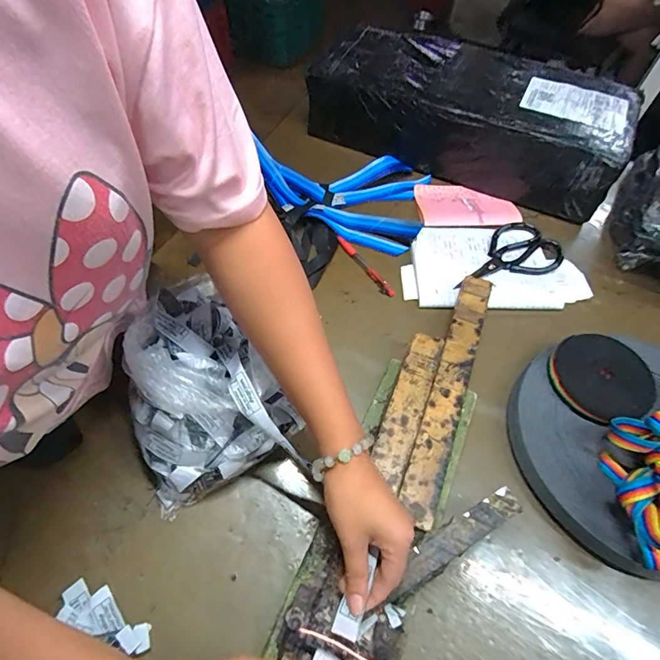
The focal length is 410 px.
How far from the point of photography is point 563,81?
2.183 ft

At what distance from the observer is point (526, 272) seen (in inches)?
23.73

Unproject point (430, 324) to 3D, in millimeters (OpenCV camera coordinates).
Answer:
(137, -8, 562)

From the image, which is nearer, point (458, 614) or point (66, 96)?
point (66, 96)

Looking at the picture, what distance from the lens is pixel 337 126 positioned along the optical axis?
75.4 centimetres

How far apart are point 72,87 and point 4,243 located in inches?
3.26

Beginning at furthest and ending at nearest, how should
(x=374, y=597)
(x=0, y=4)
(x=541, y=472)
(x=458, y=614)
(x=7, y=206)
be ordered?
1. (x=541, y=472)
2. (x=458, y=614)
3. (x=374, y=597)
4. (x=7, y=206)
5. (x=0, y=4)

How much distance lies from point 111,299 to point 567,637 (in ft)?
1.606

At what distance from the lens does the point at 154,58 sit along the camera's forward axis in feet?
0.705

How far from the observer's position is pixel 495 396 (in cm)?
50.7

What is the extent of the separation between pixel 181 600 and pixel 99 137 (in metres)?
0.394

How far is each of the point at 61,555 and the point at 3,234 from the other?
35.0 centimetres

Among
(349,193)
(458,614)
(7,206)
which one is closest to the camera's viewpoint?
(7,206)

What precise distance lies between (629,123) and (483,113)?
8.64 inches

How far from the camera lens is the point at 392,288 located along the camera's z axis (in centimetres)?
59.2

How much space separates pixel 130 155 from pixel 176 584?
1.242 ft

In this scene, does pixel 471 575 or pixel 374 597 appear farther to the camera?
pixel 471 575

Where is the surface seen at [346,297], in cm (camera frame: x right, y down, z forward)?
(2.4, -4.6, 58.7)

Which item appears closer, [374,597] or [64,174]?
[64,174]

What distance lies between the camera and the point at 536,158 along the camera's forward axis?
0.628 m

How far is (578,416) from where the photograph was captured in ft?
1.515

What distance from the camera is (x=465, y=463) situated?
46.6cm

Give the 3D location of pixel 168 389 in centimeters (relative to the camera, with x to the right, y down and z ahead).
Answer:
(-14.4, 5.3, 36.8)
